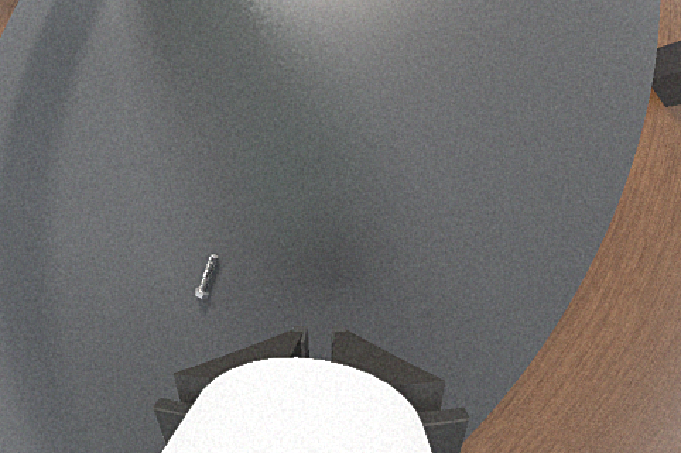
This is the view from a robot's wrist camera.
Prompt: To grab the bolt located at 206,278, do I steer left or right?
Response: Left

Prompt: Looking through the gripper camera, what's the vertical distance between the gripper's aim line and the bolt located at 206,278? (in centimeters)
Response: 2.0 centimetres up

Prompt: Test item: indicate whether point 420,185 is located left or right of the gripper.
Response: Right

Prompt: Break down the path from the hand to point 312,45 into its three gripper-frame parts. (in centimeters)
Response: 0.7 centimetres left; 15.6 centimetres up; 3.7 centimetres forward

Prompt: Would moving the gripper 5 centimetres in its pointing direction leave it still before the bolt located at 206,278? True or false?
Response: False

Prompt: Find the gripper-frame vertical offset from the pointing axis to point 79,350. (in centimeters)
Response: 5.3 centimetres down

